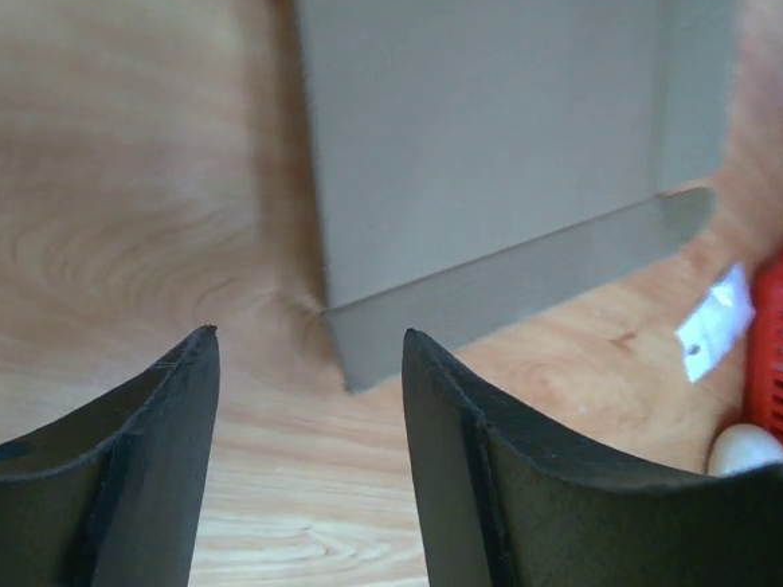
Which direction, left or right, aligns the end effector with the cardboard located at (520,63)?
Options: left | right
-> right
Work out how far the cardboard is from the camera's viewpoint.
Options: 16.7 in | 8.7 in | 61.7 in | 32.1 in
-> 8.7 in
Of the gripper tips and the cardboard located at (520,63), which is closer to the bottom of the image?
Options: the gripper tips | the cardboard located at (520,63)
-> the gripper tips
